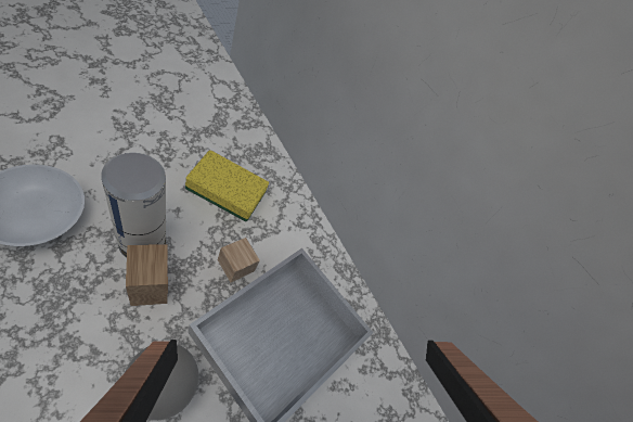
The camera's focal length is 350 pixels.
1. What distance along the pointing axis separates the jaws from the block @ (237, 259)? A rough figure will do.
About 29cm along the axis.
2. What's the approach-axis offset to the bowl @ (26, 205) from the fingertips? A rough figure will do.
About 29cm.
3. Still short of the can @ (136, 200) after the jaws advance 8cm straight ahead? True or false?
True.
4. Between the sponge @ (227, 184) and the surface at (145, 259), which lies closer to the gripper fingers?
It's the surface at (145, 259).
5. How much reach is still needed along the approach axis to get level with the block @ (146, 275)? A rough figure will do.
About 22cm.
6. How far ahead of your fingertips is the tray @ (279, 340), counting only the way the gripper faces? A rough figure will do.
The tray: 26cm.
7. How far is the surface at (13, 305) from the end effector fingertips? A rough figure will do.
The surface at (13, 305) is 37cm away.
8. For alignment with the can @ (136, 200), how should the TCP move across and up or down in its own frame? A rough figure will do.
13cm left and 2cm up, roughly.
